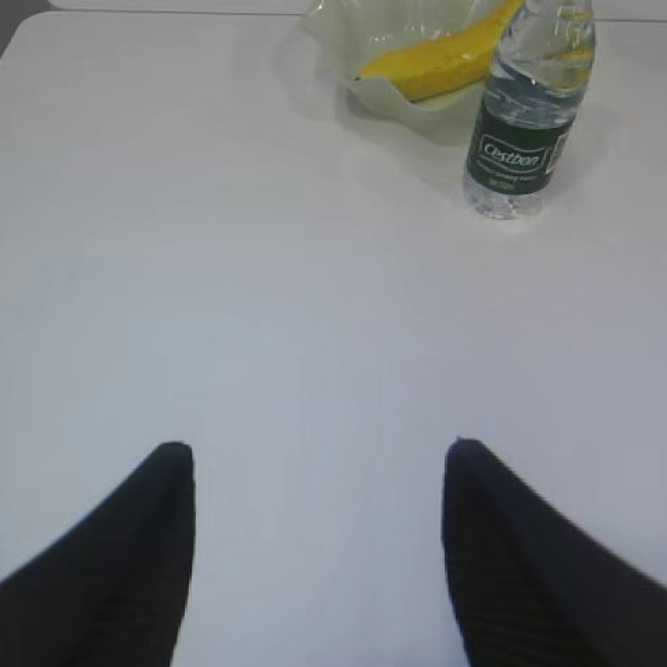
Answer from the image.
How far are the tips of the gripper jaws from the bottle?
34.9 cm
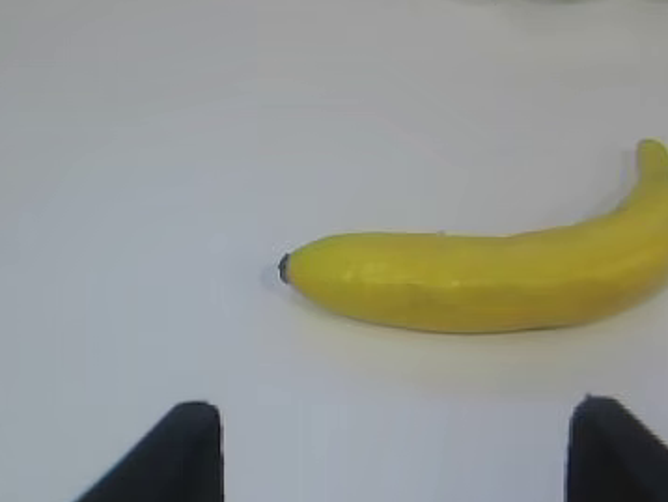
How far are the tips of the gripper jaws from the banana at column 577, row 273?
26.7 cm
